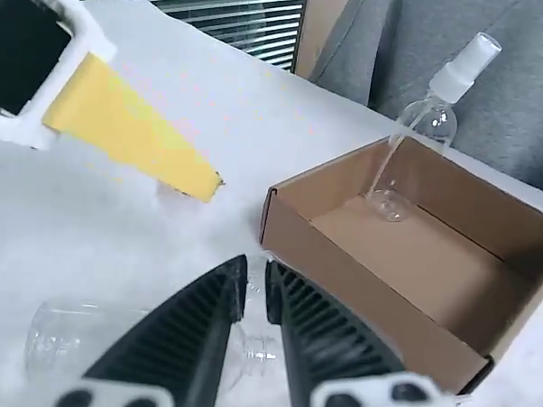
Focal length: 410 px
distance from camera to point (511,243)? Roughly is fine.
29 centimeters
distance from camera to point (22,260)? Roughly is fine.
25 centimeters
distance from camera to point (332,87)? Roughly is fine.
51 centimeters
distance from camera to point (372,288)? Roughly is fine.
22 centimeters
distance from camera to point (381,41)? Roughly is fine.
46 centimeters
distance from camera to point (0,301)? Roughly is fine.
23 centimeters
